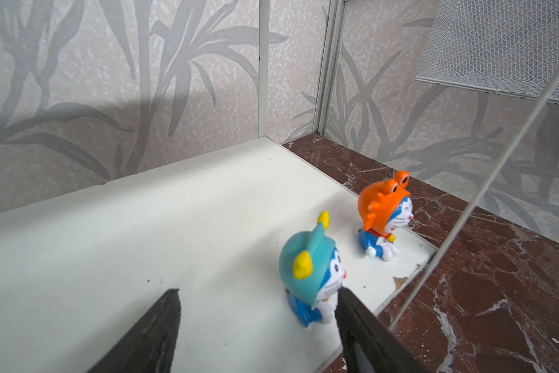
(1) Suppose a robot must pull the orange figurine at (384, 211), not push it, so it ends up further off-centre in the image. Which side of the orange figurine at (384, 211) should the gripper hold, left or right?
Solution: right
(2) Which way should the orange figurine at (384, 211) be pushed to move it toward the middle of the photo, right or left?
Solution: left
